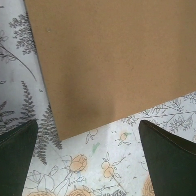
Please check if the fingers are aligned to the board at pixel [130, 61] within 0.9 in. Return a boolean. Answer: false
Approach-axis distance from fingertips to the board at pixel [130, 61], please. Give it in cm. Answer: 7.5 cm
